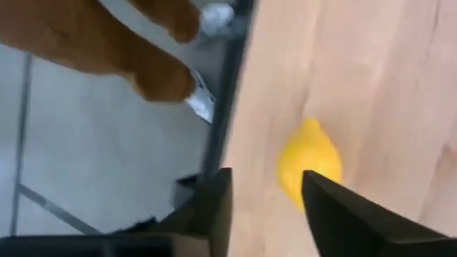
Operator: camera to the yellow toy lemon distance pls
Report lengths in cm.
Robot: about 17 cm
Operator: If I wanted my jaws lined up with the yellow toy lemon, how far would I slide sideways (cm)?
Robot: right by 4 cm
